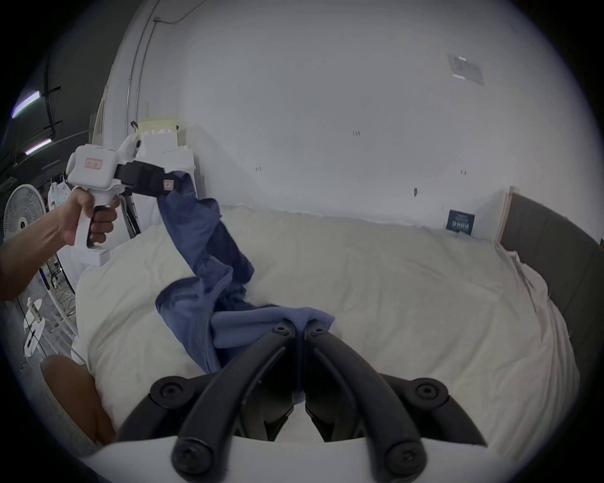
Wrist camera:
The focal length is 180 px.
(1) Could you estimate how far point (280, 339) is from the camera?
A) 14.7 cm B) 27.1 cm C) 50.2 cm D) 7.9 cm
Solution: D) 7.9 cm
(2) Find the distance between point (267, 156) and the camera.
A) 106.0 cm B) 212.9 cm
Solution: A) 106.0 cm
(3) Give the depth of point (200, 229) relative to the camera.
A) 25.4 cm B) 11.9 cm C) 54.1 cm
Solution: A) 25.4 cm
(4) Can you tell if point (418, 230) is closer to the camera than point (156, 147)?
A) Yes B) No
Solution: A) Yes
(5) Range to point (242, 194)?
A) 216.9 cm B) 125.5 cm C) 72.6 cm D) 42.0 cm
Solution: B) 125.5 cm
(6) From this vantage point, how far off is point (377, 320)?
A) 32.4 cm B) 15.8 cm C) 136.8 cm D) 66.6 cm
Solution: A) 32.4 cm
